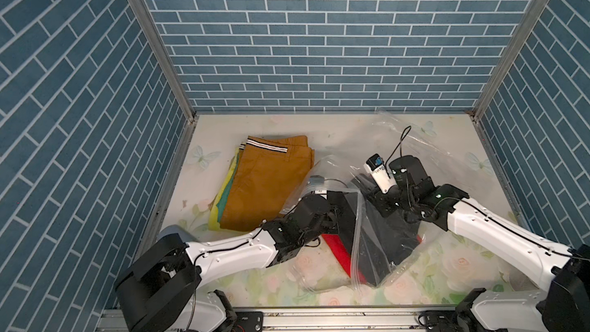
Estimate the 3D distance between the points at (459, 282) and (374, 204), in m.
0.33
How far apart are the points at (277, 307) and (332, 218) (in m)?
0.33
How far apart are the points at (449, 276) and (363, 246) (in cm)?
30.9
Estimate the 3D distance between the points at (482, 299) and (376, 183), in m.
0.33
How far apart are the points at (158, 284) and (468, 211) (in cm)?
53.4
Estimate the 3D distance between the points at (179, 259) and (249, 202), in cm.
39.9
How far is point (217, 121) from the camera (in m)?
1.21
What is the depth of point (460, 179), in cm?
103.6
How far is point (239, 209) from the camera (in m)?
0.85
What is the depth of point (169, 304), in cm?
41.5
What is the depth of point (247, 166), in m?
0.93
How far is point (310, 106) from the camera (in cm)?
125.4
